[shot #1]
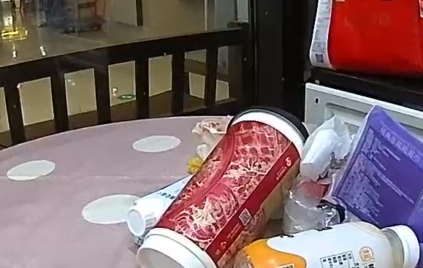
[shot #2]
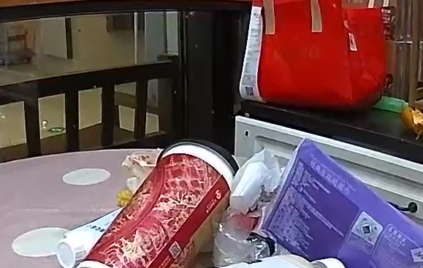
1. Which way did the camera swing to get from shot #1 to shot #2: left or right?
right
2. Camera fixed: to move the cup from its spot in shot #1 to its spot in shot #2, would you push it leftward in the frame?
yes
